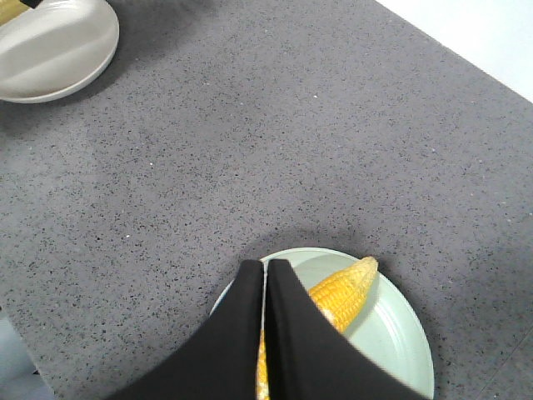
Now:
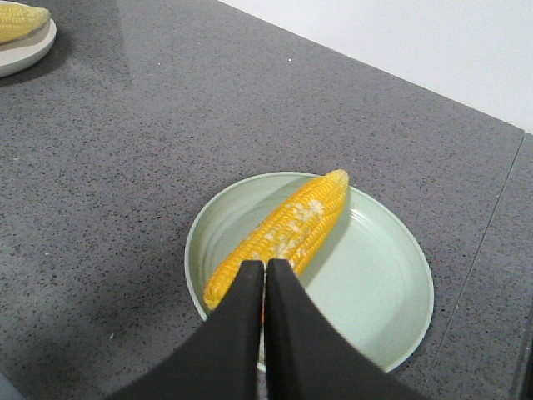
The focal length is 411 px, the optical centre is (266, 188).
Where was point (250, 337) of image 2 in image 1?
on the gripper
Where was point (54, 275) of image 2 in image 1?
[104, 330]
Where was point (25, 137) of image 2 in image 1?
[89, 171]
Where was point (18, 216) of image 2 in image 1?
[80, 264]
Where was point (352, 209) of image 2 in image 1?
[378, 296]
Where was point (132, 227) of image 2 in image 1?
[167, 286]
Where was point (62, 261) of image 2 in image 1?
[110, 317]
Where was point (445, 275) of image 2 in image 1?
[459, 381]
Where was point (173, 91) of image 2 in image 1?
[228, 108]
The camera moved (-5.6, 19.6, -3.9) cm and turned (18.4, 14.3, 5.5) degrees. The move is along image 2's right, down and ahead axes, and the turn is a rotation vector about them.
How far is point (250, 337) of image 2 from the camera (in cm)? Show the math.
Same point in image 1: it moves with the camera, so can't triangulate
Estimated depth ~ 8.2 cm
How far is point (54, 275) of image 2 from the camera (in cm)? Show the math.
Same point in image 1: (104, 330)
Lens distortion: small
Corrected for the turn = (104, 330) rotated by (-18.4, -14.3, -5.5) degrees = (-58, 575)
Shift in y = 575 - 275 = 300 px
Pixels from centre = 575 - 188 = 387 px
Depth = (focal length * move down - pixels from centre * move ahead) / shift = (411 * 19.6 - 387 * (-3.9)) / 300 = (8055.6 - (-1509.3)) / 300 = 9564.9 / 300 = 31.9 cm
